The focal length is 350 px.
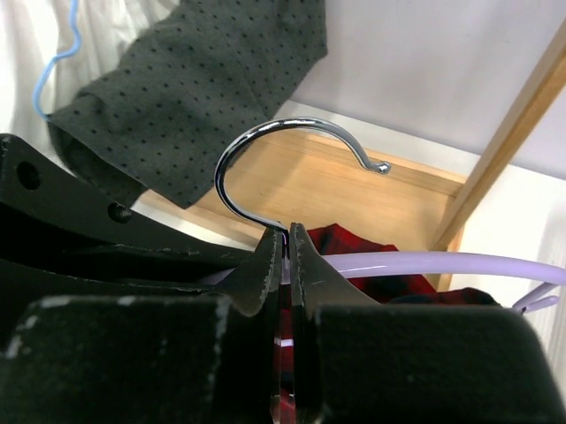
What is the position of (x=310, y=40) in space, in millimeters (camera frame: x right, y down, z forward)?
(35, -253, 499)

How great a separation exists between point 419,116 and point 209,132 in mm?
435

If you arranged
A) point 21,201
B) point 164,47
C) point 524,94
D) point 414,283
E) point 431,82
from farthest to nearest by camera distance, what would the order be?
point 431,82, point 414,283, point 164,47, point 524,94, point 21,201

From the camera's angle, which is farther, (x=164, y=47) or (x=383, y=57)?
(x=383, y=57)

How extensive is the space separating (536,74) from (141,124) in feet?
1.239

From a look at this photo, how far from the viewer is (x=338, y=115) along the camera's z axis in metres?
0.750

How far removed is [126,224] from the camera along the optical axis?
12.0 cm

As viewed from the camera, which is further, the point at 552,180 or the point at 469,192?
the point at 552,180

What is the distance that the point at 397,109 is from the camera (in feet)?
2.203

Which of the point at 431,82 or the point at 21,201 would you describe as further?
the point at 431,82

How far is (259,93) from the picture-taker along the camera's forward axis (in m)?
0.455

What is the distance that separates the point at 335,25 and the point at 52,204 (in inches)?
23.81

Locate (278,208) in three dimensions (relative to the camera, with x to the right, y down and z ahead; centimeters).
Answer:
(-1.6, -1.0, 63.5)

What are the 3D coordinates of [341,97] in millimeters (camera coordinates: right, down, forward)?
(114, -243, 716)

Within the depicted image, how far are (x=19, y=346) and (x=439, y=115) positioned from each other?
0.707 m

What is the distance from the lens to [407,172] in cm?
60.8

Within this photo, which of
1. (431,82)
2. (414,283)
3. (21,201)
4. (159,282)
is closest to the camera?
(21,201)

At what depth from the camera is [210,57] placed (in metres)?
0.392

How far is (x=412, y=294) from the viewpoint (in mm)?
469

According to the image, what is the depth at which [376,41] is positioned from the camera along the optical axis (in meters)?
0.581

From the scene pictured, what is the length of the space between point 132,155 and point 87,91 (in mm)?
74

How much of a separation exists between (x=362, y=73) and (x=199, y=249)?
0.602m

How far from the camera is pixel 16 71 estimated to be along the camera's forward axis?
0.321m
